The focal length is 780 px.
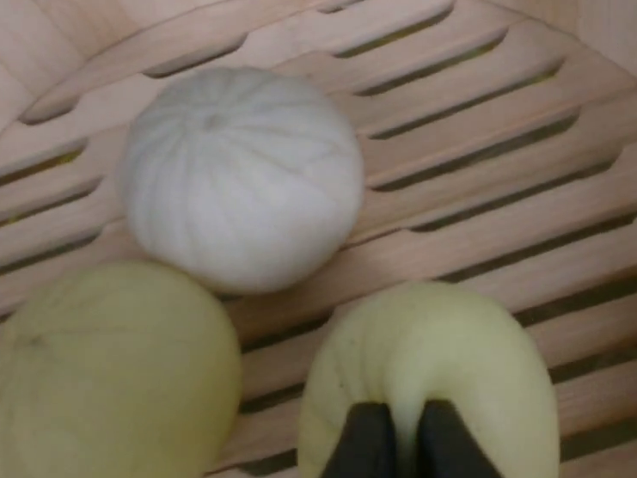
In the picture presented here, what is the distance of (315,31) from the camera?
23.1 centimetres

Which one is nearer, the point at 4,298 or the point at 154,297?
the point at 154,297

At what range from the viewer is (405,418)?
0.356ft

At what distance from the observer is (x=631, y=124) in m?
0.19

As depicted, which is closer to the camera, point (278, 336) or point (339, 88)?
point (278, 336)

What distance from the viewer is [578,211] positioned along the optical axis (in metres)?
0.18

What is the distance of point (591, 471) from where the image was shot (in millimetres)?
155

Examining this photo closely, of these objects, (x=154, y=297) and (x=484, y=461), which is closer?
(x=484, y=461)

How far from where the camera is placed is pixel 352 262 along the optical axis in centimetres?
19.0

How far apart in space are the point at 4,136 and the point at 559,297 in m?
0.17

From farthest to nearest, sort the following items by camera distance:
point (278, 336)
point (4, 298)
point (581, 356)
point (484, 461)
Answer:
point (4, 298) > point (278, 336) > point (581, 356) > point (484, 461)

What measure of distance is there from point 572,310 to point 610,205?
27 mm

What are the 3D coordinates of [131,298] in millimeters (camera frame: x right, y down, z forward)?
(-40, 13, 169)

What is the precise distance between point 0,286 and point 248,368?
0.08 metres

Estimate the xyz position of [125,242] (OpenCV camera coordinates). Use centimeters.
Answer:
(-5.0, 0.1, 20.9)

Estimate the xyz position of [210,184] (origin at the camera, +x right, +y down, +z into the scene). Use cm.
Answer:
(-2.4, -1.2, 17.7)

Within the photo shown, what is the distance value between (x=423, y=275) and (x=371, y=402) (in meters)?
0.07

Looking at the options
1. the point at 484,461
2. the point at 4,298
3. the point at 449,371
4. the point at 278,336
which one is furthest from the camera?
the point at 4,298

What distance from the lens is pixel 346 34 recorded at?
22.7cm

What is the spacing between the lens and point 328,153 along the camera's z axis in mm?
182

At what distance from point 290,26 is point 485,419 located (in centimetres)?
15.4

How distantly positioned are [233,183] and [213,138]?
0.038ft

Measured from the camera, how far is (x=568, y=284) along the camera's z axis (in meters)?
0.17
